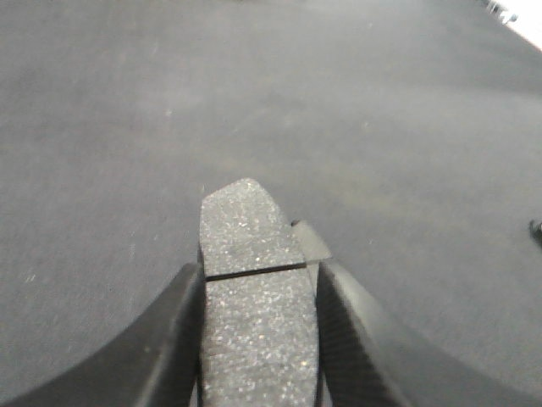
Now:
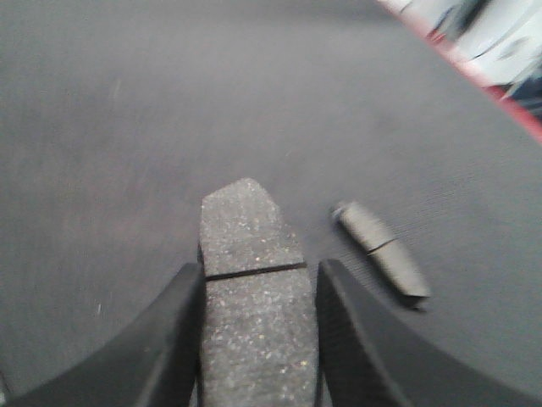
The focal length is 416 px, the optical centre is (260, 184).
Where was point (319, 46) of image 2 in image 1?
[513, 110]
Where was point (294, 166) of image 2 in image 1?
[495, 187]
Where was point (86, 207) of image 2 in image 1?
[356, 182]
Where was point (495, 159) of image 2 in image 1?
out of view
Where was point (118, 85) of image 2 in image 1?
[365, 120]
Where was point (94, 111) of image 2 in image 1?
[353, 133]
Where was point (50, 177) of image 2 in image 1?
[334, 163]
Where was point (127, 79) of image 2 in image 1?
[370, 117]
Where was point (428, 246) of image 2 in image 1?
out of view
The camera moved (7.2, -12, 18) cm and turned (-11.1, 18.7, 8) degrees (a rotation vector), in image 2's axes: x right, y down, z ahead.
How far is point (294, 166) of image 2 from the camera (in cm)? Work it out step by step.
Match in image 1: (495, 187)
Lens distortion: small
With the camera's turn undone = (495, 187) rotated by (11.1, -18.7, -8) degrees = (335, 88)
Disparity in y = 88 - 166 = -78 px
Pixels from centre = 88 - 184 = -96 px
Depth = (focal length × move down - pixels from centre × move ahead) / disparity = (416 × (-12) - (-96) × 18) / (-78) = (-4992 - (-1728)) / (-78) = -3264 / (-78) = 41.8 cm
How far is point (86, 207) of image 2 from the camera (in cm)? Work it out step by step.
Match in image 1: (356, 182)
Lens distortion: small
With the camera's turn undone = (356, 182) rotated by (11.1, -18.7, -8) degrees = (212, 97)
Disparity in x = 212 - 86 = 126 px
Pixels from centre = 212 - 260 = -48 px
Depth = (focal length × move right - pixels from centre × move ahead) / disparity = (416 × 7.2 - (-48) × 18) / 126 = (2995.2 - (-864)) / 126 = 3859.2 / 126 = 30.6 cm
